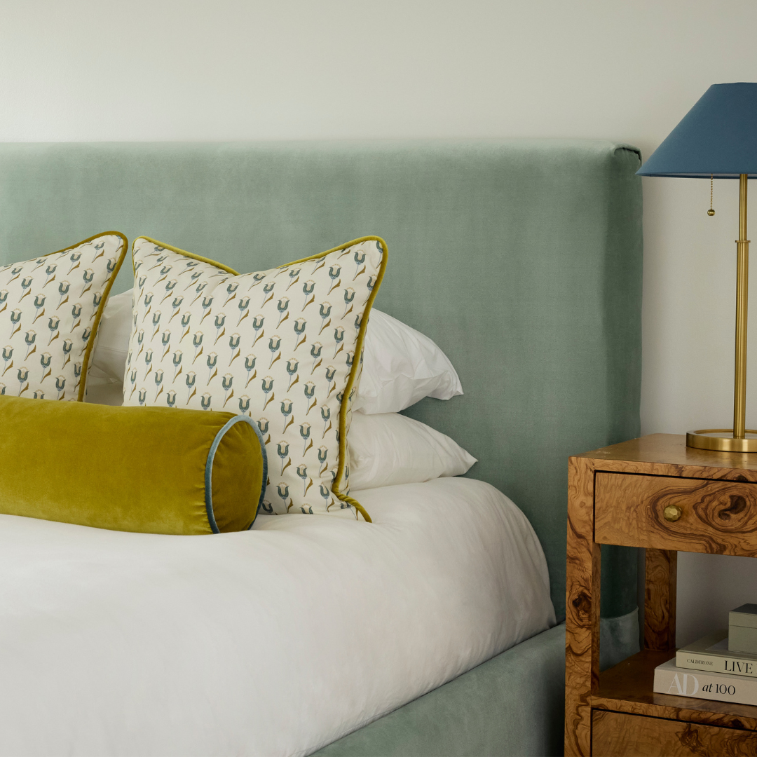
The white pillow seen at (x=382, y=359) length, in cm? A rough figure will do. Tell me briefly.

close to 70 centimeters

Please compute the straight-line distance between the brass lamp stem seen at (x=740, y=319) and the white pillow seen at (x=382, y=359). In cm, please. A rough figure will do. Tell me briefly.

~65 centimeters

If you measured the brass lamp stem seen at (x=740, y=319) with a tape, what would you get along its longest side, in cm? A rough figure will do. Tell me briefly.

Looks like 45 centimeters.

How far into the scene is the patterned throw pillow seen at (x=262, y=355), counting from the camera, in cm? A rough figure will do. Tell me briefly.

Estimated at 223 centimeters.

